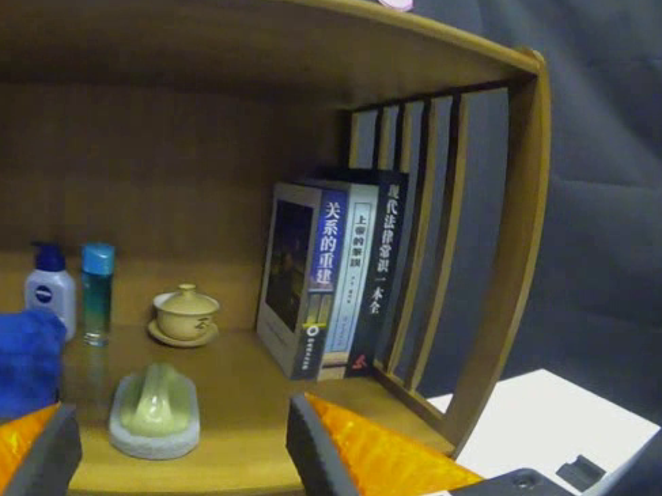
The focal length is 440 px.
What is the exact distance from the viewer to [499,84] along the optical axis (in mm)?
357

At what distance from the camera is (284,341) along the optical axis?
0.514 meters

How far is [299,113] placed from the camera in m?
0.593

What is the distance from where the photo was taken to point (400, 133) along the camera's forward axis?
1.645 ft

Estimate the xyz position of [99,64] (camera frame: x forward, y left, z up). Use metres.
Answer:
(0.367, 0.226, 0.220)

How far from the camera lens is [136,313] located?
55.8 cm

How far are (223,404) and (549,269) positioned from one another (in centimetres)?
125.6

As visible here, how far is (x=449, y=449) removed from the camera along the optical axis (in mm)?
364

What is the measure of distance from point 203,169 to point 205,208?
6.1 cm

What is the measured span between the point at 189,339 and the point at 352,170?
305 millimetres

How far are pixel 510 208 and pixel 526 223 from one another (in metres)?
0.023

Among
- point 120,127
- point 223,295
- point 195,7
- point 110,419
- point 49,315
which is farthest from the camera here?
point 223,295

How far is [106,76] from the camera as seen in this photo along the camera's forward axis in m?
0.422

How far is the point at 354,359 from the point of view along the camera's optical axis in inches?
19.94

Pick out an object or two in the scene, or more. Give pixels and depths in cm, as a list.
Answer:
- bench (242,404): 41.7 cm
- saucer (184,339): 51.0 cm
- grey dish (155,413): 30.4 cm
- teal-capped bottle (98,288): 46.3 cm
- wooden cabinet (161,37): 29.7 cm

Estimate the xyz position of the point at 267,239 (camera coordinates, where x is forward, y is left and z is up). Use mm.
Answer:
(611, 89, 13)

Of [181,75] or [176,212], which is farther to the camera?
[176,212]
